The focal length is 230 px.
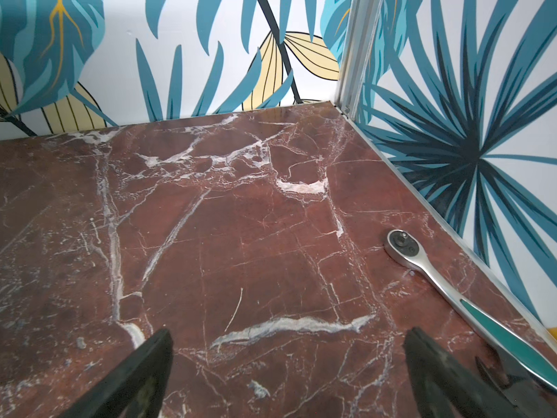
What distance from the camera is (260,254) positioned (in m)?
0.230

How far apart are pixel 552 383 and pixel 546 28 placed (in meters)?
0.259

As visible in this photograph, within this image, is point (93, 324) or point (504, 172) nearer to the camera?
point (93, 324)

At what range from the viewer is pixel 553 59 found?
187 mm

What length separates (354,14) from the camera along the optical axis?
1.252ft

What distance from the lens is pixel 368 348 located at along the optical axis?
17.9cm

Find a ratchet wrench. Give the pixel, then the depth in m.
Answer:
(464,300), 0.192 m

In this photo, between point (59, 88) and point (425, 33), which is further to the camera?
point (59, 88)

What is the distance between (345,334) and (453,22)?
0.335 m

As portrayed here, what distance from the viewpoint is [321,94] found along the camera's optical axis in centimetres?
46.4

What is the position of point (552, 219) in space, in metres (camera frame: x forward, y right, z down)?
(0.209, 0.257, 0.009)

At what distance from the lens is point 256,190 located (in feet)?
0.931

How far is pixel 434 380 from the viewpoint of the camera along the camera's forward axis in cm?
7.7

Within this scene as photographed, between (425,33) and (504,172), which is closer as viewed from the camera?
(504,172)

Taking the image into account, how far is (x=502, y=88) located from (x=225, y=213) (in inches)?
12.14

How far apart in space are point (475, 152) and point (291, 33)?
0.318 meters

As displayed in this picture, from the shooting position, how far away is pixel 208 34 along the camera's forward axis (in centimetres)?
35.5

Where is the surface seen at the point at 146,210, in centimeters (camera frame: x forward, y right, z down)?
(26.1, -14.3, 0.2)
